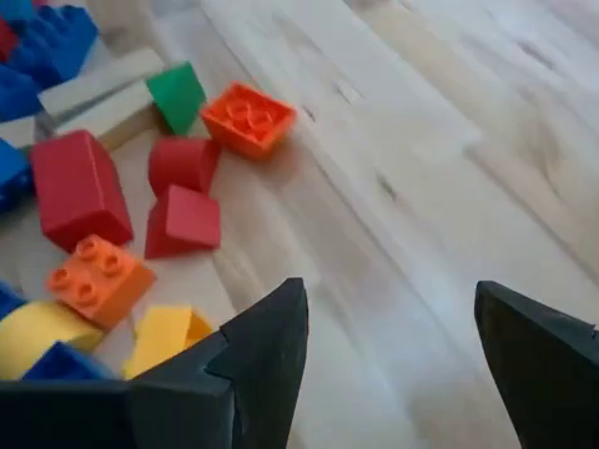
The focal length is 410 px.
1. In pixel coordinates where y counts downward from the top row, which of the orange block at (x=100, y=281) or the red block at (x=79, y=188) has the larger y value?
the orange block
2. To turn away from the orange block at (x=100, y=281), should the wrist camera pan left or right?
right
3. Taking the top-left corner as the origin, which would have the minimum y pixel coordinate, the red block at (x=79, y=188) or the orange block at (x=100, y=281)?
the red block
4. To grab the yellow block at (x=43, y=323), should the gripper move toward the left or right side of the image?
left
